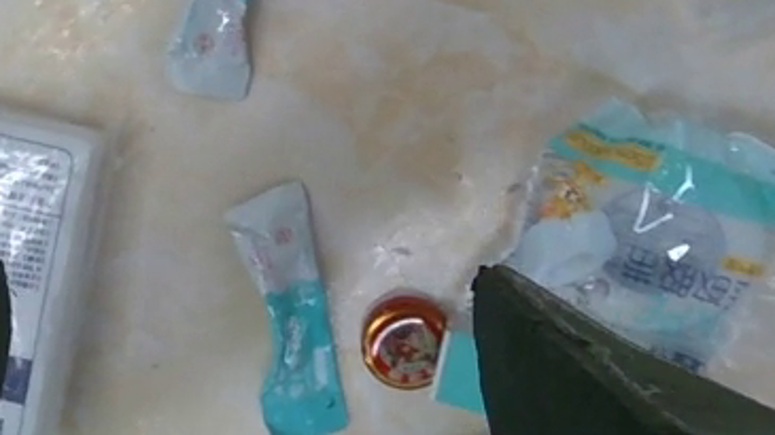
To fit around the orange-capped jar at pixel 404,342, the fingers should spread 0.022 m.
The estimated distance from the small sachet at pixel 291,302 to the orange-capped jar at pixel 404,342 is 0.033 m.
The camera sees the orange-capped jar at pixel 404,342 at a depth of 0.255 m.
